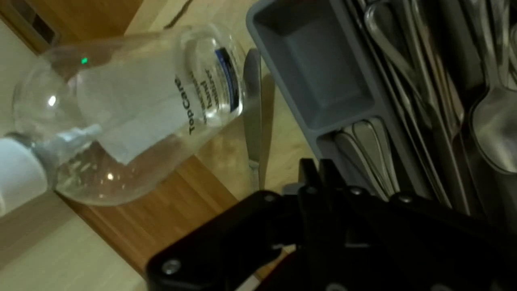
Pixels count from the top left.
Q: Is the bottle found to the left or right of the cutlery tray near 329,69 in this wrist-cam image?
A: left
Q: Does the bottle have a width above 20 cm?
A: nope
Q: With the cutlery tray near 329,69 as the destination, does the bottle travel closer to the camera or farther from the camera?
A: farther
